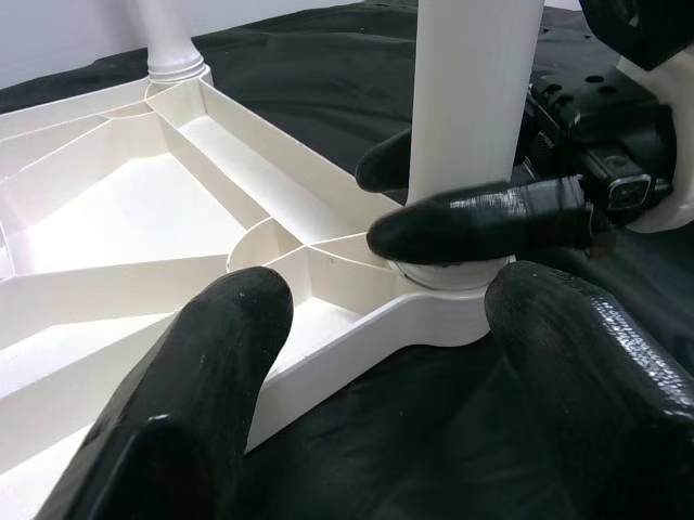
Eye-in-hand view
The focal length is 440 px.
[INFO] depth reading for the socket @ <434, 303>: 16.8 centimetres.
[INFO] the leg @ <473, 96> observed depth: 13.2 centimetres.
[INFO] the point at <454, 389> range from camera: 17.7 centimetres.
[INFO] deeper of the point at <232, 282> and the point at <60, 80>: The point at <60, 80>.
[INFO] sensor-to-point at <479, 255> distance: 14.3 centimetres.
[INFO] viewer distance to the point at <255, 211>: 22.7 centimetres.
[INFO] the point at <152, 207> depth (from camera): 26.8 centimetres.
